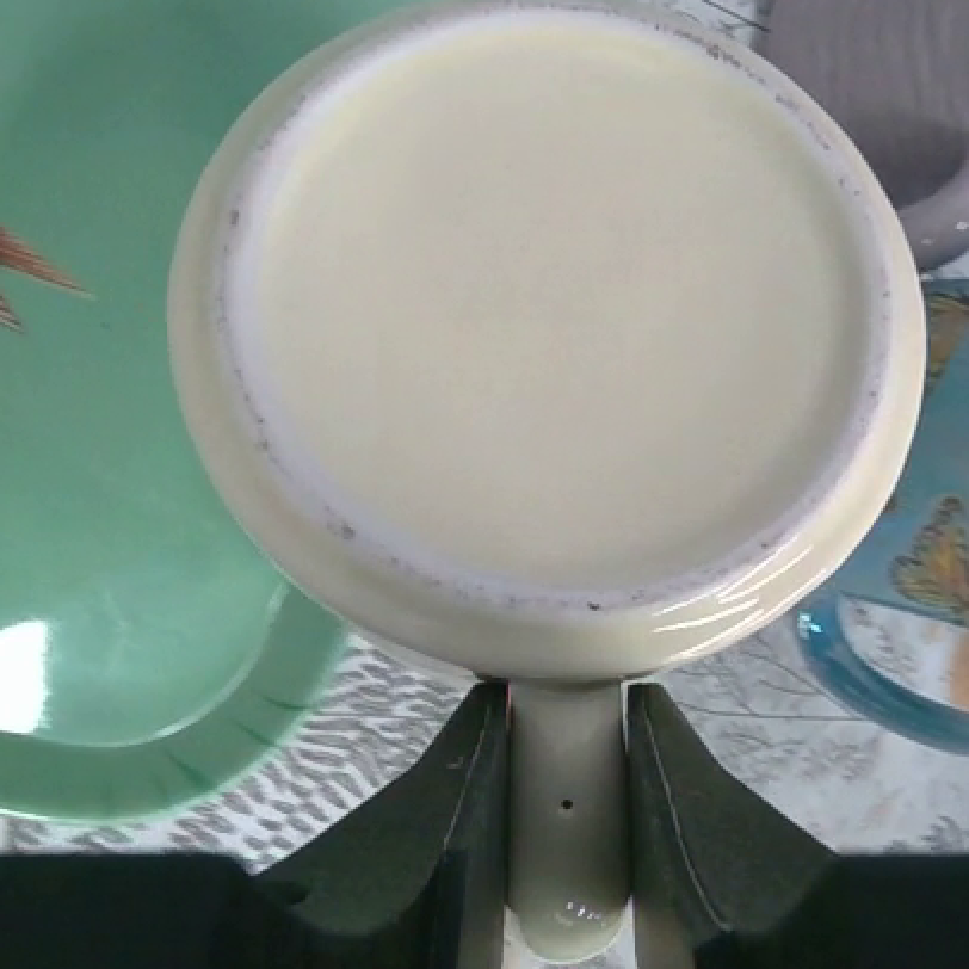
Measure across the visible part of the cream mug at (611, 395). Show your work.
Physical span: about 7.6 cm
Edges: (316, 597), (889, 205)
Span in pixels = sqrt((889 - 316)^2 + (597 - 205)^2) = 694 px
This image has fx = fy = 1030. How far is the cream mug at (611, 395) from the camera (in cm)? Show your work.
Depth = focal length * physical span / span in pixels = 1030 * 7.6 / 694 = 11.3 cm
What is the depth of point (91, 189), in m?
0.20
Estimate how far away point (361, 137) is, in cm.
10.7
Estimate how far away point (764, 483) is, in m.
0.11
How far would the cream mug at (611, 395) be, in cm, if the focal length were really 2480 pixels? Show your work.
Depth = focal length * physical span / span in pixels = 2480 * 7.6 / 694 = 27.2 cm
